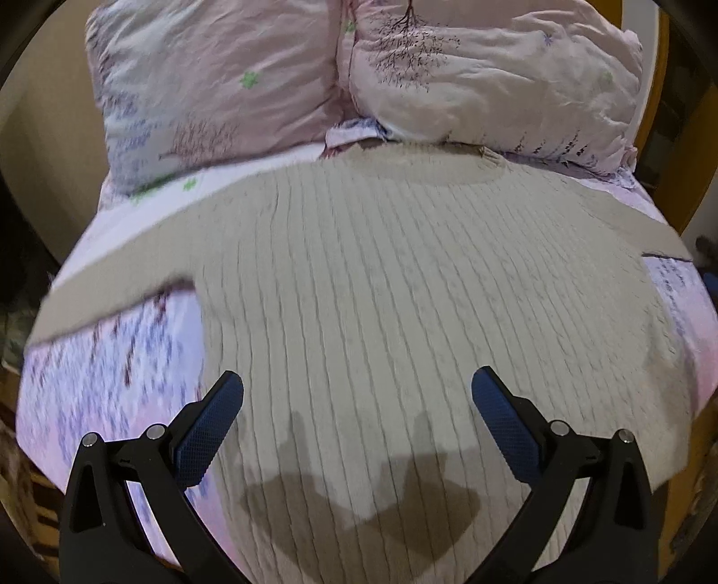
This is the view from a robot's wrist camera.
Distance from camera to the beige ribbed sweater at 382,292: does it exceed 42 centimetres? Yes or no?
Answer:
no
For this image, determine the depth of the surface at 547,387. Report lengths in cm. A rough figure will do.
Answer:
15 centimetres
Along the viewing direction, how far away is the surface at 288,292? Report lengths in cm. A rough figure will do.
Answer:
20 centimetres
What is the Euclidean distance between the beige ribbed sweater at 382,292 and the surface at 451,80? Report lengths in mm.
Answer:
270 millimetres
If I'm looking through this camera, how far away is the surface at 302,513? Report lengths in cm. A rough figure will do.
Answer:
11 centimetres
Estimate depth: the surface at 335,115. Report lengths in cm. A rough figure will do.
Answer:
34 centimetres
